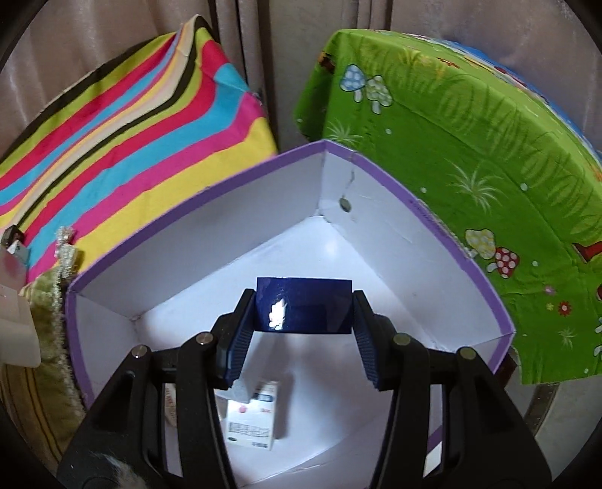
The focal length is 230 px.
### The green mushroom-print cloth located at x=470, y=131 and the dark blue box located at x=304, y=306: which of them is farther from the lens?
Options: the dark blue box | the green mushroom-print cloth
the green mushroom-print cloth

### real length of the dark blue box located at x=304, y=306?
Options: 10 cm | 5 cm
5 cm

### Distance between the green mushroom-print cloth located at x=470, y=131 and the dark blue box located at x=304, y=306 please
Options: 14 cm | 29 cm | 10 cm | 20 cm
29 cm

